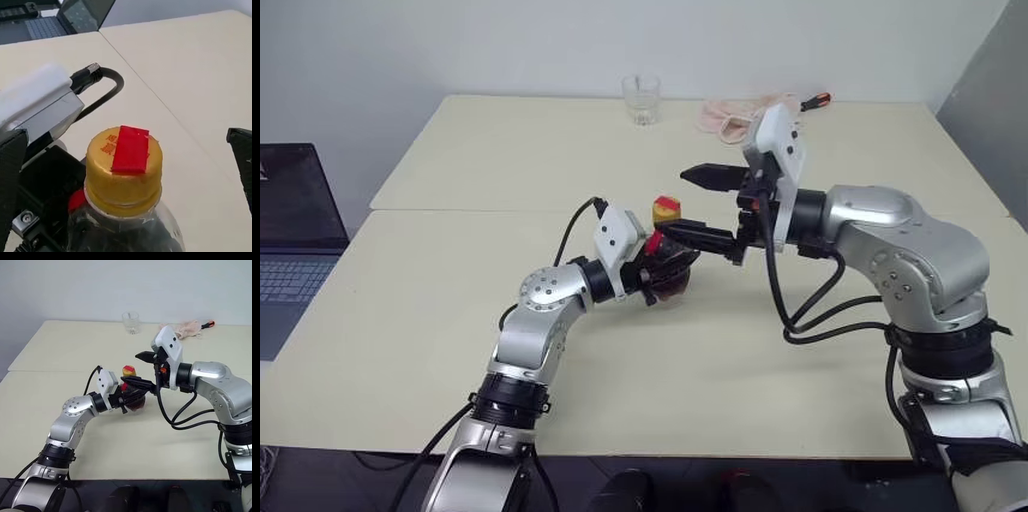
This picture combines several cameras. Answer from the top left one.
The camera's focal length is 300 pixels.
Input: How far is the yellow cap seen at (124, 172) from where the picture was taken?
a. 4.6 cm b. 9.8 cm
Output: b.
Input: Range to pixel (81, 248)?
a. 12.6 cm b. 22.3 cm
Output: a.
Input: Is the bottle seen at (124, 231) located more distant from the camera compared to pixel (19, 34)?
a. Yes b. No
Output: b.
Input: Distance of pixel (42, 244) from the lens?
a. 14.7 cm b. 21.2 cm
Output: a.
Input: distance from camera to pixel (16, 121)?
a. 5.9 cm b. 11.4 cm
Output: b.
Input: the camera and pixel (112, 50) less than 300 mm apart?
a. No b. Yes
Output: a.
